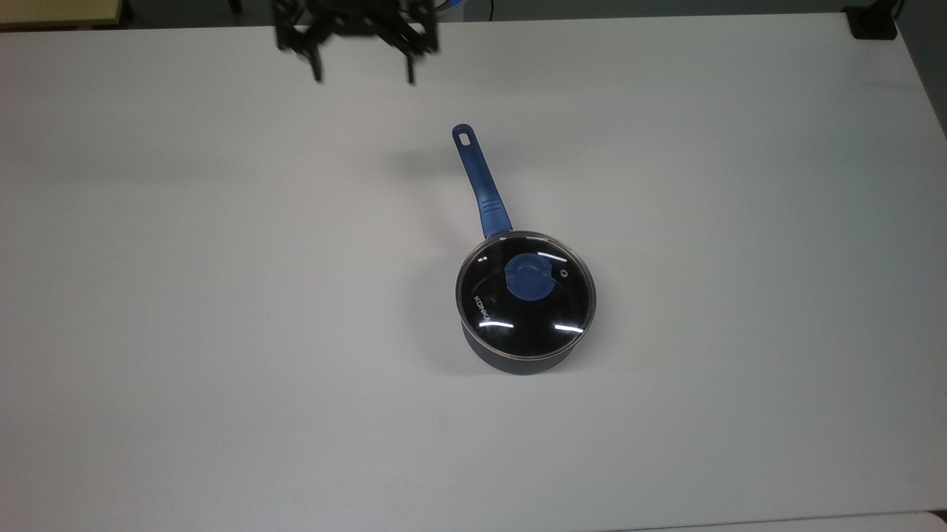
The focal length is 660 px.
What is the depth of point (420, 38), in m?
0.630
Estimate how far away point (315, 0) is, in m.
0.574
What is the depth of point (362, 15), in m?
0.588
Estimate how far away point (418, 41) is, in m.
0.629
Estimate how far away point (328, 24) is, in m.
0.588
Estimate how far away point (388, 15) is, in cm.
58.9
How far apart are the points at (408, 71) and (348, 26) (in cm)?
7.7
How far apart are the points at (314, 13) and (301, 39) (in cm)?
4.4
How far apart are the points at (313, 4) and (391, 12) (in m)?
0.068
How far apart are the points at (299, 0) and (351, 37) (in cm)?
5.5
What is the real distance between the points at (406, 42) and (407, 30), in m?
0.020
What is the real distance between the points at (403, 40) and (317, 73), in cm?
9.9
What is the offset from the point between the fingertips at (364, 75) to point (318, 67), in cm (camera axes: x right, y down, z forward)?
-4.2, -0.2, -2.0
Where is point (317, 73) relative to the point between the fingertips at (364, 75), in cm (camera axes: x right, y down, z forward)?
-4.3, 0.3, -1.9
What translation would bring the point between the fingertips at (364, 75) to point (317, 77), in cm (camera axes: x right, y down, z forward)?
-4.5, 0.6, -1.3
